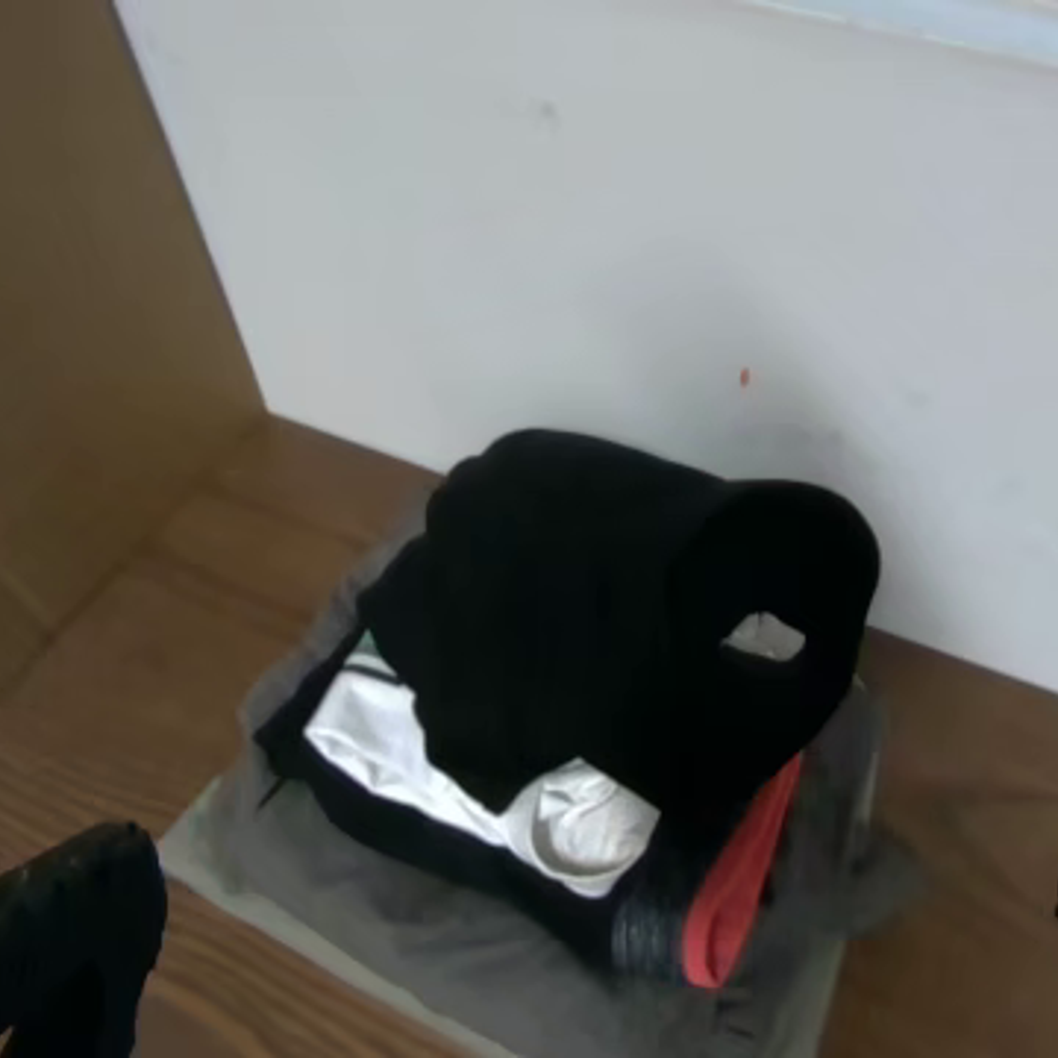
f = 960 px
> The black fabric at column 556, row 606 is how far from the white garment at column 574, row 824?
9.8 cm.
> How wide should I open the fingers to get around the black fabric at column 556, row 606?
22.4 cm.
